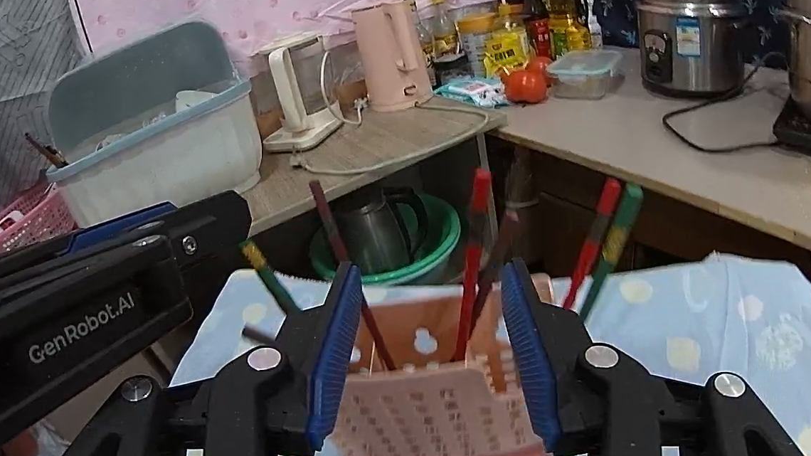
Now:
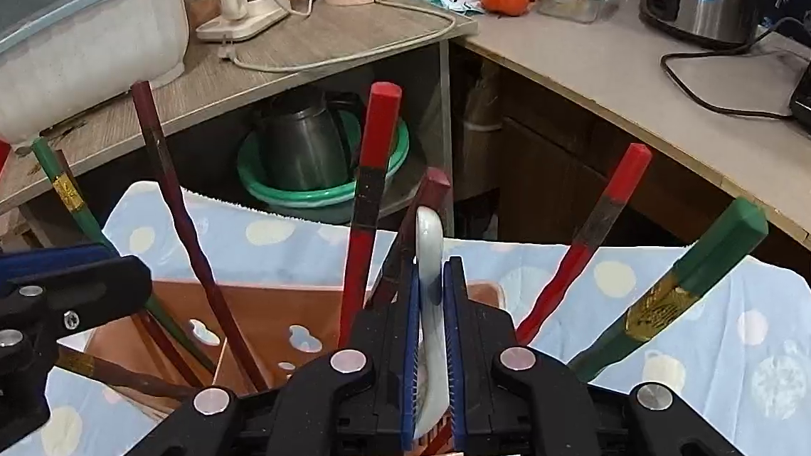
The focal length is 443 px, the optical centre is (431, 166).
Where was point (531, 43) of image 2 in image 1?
[553, 125]
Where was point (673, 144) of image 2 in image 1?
[676, 187]
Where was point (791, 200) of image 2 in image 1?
[778, 210]
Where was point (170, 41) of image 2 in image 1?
[249, 153]
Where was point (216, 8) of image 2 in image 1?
[277, 122]
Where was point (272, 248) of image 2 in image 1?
hidden
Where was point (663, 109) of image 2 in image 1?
[666, 160]
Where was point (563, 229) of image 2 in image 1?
hidden
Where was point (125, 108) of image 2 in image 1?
hidden
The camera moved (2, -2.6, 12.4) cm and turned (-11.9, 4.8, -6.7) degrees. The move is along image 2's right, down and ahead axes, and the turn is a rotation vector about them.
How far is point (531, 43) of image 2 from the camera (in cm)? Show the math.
In image 1: (553, 125)
Lens distortion: small
Without the rotation = (553, 125) rotated by (11.9, -4.8, 6.7) degrees = (527, 44)
Disparity in x = 527 - 531 = -4 px, too small to triangulate
Estimated depth ≈ 67.2 cm
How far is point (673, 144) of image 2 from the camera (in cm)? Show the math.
In image 1: (676, 187)
Lens distortion: too large to triangulate
Estimated depth ≈ 44.0 cm
